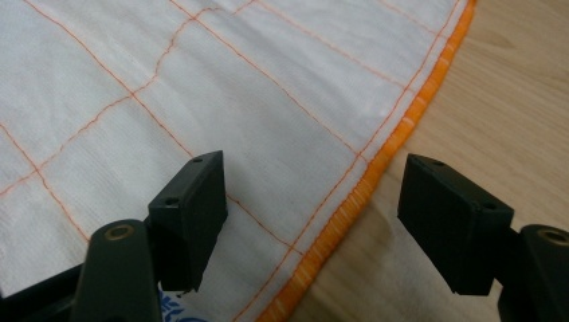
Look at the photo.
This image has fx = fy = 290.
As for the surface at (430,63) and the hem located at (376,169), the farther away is the surface at (430,63).
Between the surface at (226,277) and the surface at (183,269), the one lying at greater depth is the surface at (226,277).
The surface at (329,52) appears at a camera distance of 14.4 centimeters.
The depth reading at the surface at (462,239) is 6.8 centimeters.
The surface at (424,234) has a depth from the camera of 8.2 centimeters.
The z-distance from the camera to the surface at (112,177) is 10.9 centimeters.
